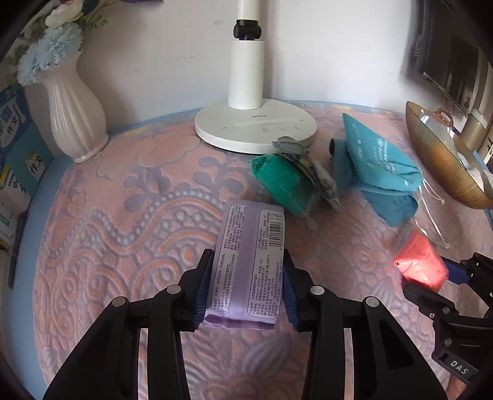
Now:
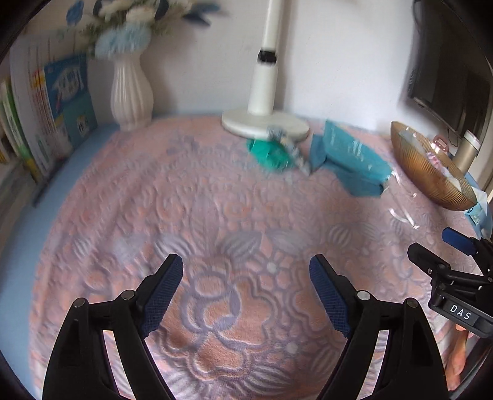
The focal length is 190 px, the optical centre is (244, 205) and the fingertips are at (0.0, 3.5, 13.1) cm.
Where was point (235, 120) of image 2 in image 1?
[215, 124]
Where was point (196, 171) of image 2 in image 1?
[173, 236]
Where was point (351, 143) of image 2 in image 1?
[376, 145]
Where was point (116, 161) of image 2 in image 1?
[70, 225]
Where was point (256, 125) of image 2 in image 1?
[246, 129]
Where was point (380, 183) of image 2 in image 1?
[411, 194]
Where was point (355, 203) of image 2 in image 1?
[393, 238]
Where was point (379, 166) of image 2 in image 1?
[411, 174]
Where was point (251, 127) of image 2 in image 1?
[241, 135]
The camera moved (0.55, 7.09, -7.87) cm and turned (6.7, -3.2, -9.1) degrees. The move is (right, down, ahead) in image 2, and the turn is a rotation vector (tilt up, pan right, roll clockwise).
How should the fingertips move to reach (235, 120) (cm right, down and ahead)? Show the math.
In image 1: (215, 124)
Lens distortion: too large to triangulate
Depth ≈ 28.9 cm
Right of the camera ≈ -1.4 cm
Down from the camera ≈ -14.0 cm
Offset = (right, down, depth) − fingertips = (-1.4, -14.0, 28.9) − (0.0, 3.5, 13.1) = (-1.4, -17.5, 15.8) cm
If I closed now, would that point be between the fingertips? no
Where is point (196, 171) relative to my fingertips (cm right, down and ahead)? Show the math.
In image 1: (173, 236)
Lens distortion: small
With the camera's turn undone = (173, 236) rotated by (-6.7, 3.2, 9.1) degrees = (178, 247)
Disparity in y = 247 − 171 = 76 px
Pixels from centre = 247 − 205 = 42 px
Depth = (focal length × move down − pixels from centre × move ahead) ÷ disparity = (190 × 7.09 − 42 × (-7.87)) ÷ 76 = (1347.1 − (-330.54)) ÷ 76 = 1677.64 ÷ 76 = 22.1 cm
Right of the camera ≈ -5.7 cm
Down from the camera ≈ -4.1 cm
Offset = (right, down, depth) − fingertips = (-5.7, -4.1, 22.1) − (0.0, 3.5, 13.1) = (-5.7, -7.6, 9.0) cm
If I closed now, would that point be between the fingertips? no
